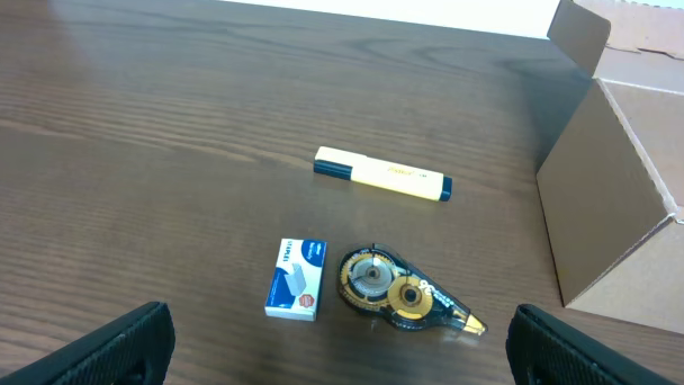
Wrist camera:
Can you tell how far the spot at pixel (x=533, y=180) is from the camera?
~33.1 centimeters
From where this photo was taken, how far away is the spot at pixel (x=149, y=152)?
~32.1 centimeters
From the camera's point of view, which is nearer: the spot at pixel (x=495, y=212) or the spot at pixel (x=591, y=211)?
the spot at pixel (x=591, y=211)
Depth estimate for the spot at pixel (x=147, y=337), please.
~8.4 centimeters
Estimate how far the spot at pixel (x=533, y=180) lies from the spot at pixel (x=147, y=337) in the physical scene.
~33.3 centimeters
What's the depth to the spot at pixel (x=199, y=236)?
~26.4 centimeters
